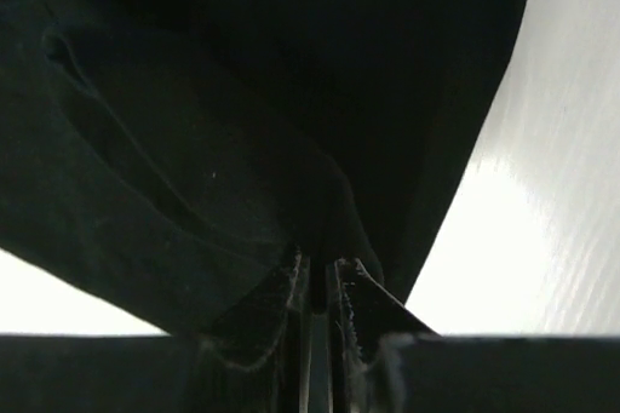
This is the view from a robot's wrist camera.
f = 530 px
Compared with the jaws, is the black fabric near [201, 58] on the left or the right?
The black fabric near [201, 58]? left.
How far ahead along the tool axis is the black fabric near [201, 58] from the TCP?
Roughly 0.08 metres.
